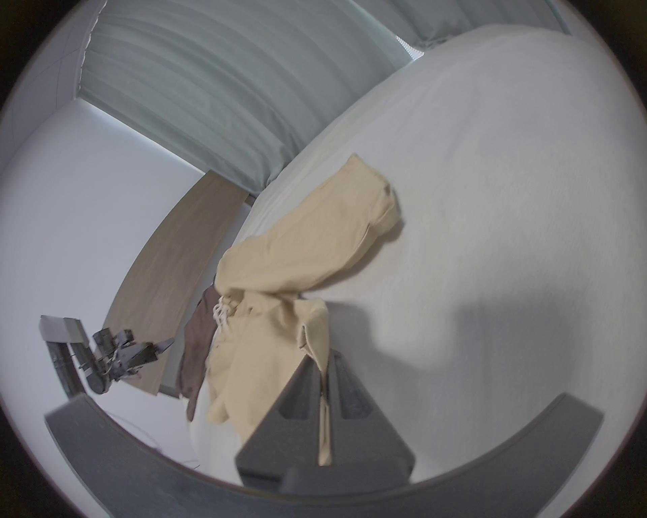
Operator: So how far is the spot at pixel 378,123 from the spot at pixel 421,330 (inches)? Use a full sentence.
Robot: The distance separating the spot at pixel 378,123 and the spot at pixel 421,330 is roughly 15.6 in.
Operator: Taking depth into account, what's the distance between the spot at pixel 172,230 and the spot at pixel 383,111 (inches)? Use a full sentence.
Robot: A string stretched from the spot at pixel 172,230 to the spot at pixel 383,111 would measure 48.1 in.
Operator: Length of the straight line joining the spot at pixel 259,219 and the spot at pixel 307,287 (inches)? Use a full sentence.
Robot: Measured in 3D, the distance from the spot at pixel 259,219 to the spot at pixel 307,287 is 24.9 in.
